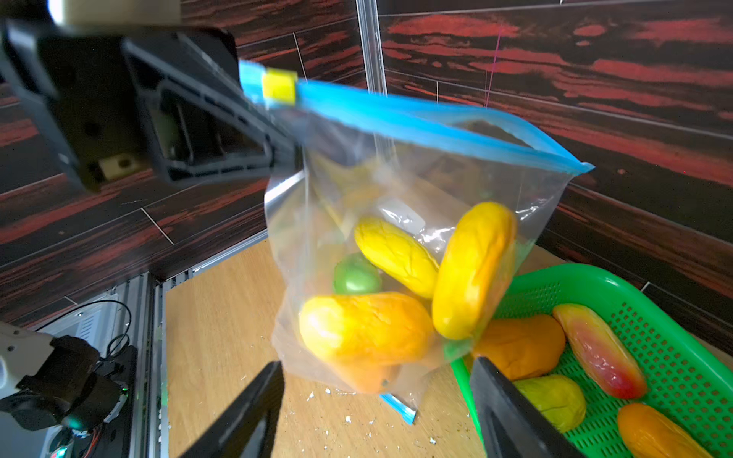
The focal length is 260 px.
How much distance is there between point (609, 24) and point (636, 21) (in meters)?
0.025

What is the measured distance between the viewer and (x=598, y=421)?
12.23 inches

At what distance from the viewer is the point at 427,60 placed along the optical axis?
56.4 centimetres

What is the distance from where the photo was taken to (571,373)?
0.350 metres

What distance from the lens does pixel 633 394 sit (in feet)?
0.979

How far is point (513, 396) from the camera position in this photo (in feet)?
0.234

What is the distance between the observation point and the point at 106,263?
59.6 centimetres

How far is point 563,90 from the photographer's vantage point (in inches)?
14.74

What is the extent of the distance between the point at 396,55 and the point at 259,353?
2.274 ft

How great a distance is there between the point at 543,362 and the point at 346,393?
0.276m

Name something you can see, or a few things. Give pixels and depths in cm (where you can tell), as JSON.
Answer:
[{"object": "yellow slider", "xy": [279, 88], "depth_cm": 11.3}, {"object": "green basket", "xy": [594, 273], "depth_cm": 35.5}, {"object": "clear zip-top bag", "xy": [396, 221]}]

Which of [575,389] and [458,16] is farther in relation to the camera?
[458,16]

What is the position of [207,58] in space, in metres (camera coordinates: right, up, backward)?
(-0.077, 0.074, -0.120)

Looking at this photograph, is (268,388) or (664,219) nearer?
(268,388)

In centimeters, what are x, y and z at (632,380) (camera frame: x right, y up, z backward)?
(30.6, -16.8, -29.9)

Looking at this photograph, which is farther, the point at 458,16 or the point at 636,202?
the point at 458,16

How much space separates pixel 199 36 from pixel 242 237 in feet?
2.270

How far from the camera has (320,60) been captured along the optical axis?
0.645m
